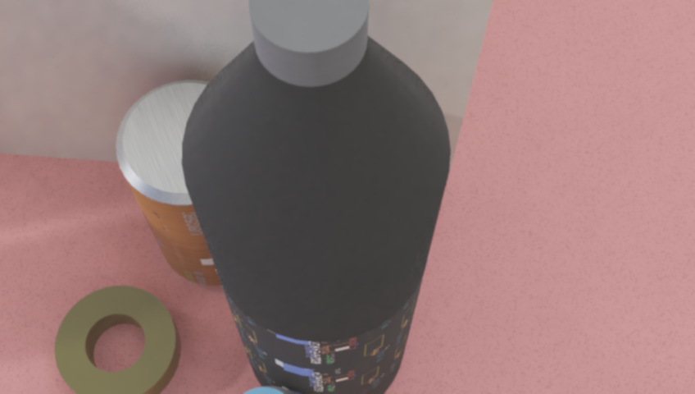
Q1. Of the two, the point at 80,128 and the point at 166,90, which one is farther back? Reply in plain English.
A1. The point at 80,128 sits farther back.

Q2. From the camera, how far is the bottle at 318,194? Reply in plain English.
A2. Roughly 26.2 cm from the viewpoint.

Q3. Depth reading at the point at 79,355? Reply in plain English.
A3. About 48.7 cm.

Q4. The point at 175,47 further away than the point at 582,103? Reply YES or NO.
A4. NO

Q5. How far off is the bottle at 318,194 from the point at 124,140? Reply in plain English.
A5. 18.9 cm or so.

